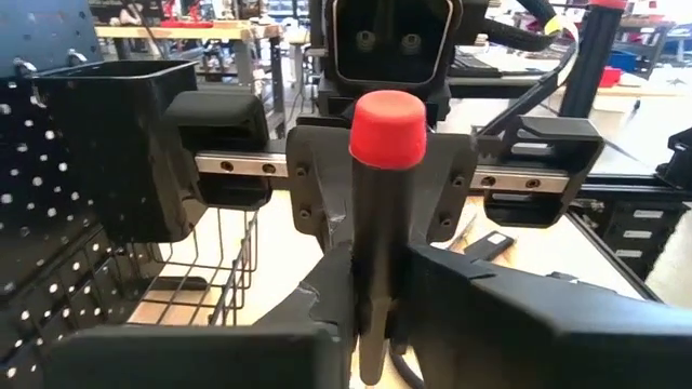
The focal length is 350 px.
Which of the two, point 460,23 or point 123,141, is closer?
point 460,23

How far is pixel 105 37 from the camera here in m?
1.792

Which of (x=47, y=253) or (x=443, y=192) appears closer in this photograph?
(x=443, y=192)

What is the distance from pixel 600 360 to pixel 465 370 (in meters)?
0.029

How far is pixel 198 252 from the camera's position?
440 mm

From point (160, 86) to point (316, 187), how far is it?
16.4cm

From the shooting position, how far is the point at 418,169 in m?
0.139

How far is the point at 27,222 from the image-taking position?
0.228 metres

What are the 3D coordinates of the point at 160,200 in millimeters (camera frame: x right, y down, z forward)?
(-141, 2, 261)

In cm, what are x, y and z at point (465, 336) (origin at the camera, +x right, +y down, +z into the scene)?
(2.0, 2.4, 6.0)

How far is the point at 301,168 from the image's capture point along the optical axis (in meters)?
0.146

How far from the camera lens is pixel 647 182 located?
0.632 metres

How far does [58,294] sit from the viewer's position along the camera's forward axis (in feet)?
0.825

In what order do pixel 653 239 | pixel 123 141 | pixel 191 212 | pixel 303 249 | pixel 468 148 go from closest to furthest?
pixel 468 148 → pixel 123 141 → pixel 191 212 → pixel 303 249 → pixel 653 239

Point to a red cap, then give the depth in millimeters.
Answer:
(386, 128), 69 millimeters

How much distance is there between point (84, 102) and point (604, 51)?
2.026ft

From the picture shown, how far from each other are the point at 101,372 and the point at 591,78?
2.114 feet

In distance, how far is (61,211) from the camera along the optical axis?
0.834 feet

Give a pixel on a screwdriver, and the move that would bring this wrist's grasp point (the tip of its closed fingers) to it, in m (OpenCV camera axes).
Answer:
(377,205), offset (-0.004, -0.017, -0.031)
